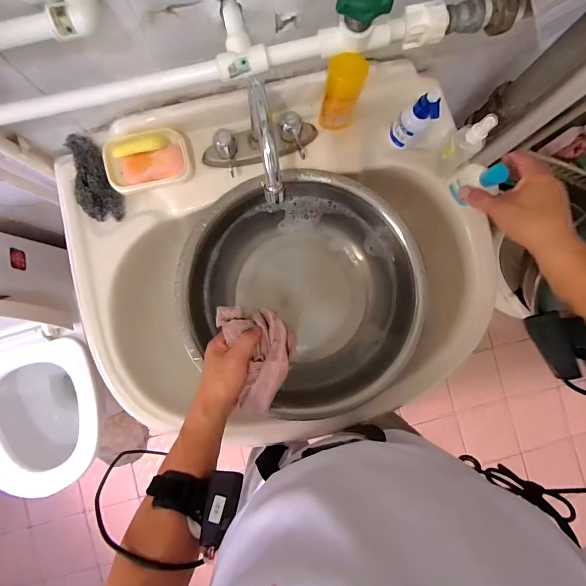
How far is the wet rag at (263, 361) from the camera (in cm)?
47.3
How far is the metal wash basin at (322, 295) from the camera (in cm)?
60.8
